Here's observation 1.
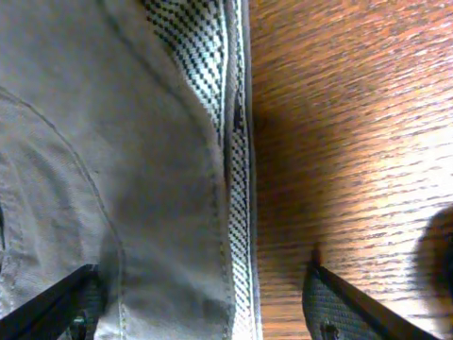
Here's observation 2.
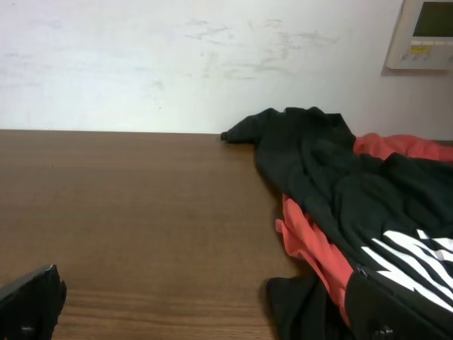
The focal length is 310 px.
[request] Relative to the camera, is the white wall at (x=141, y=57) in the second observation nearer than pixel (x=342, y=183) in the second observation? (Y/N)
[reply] N
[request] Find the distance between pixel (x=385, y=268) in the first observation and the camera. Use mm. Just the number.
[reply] 91
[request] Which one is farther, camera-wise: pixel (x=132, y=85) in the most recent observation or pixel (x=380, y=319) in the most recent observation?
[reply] pixel (x=132, y=85) in the most recent observation
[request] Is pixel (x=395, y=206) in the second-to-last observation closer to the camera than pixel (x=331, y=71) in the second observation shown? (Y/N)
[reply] Y
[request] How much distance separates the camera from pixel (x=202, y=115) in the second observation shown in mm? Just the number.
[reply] 608
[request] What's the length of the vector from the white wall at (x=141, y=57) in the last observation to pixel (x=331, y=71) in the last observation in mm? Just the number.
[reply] 352
